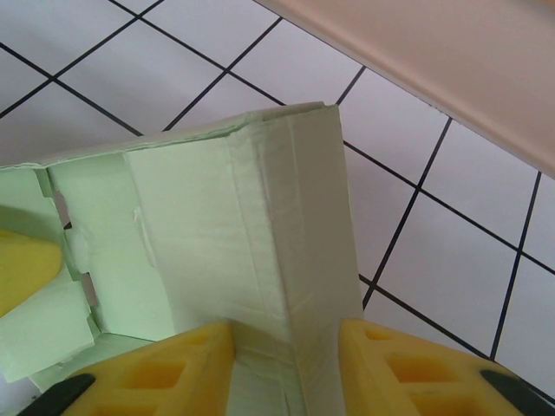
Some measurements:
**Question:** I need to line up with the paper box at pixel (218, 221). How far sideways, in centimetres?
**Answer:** left 1.6

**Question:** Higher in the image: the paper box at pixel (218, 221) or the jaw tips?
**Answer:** the paper box at pixel (218, 221)

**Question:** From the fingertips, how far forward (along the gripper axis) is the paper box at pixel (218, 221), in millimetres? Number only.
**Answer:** 6

